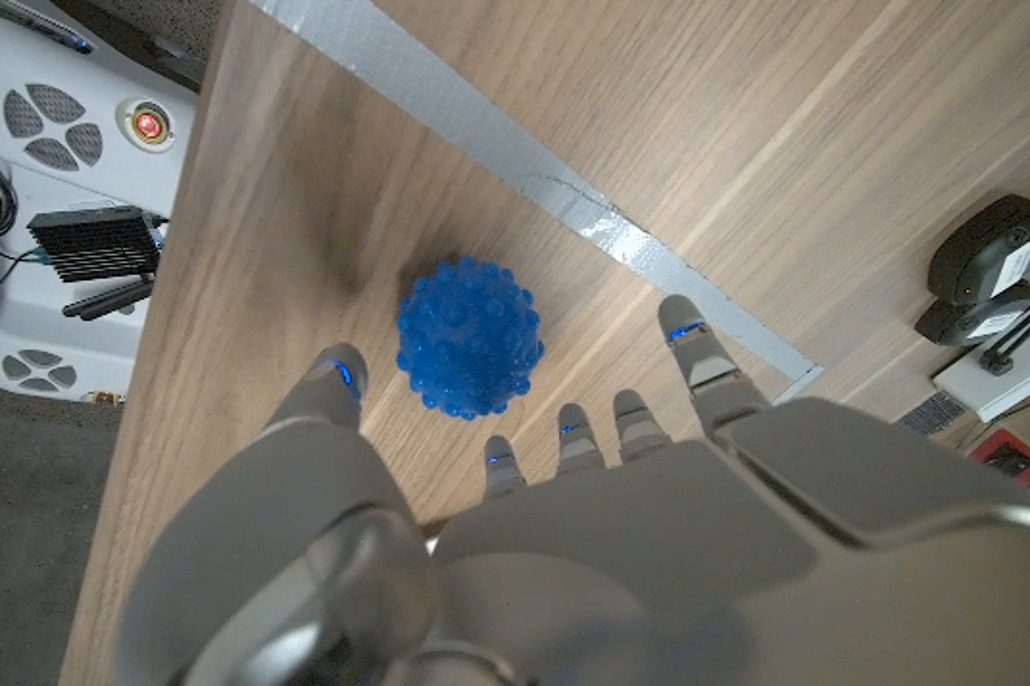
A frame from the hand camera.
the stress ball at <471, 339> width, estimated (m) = 0.056
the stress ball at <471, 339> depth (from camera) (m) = 0.157
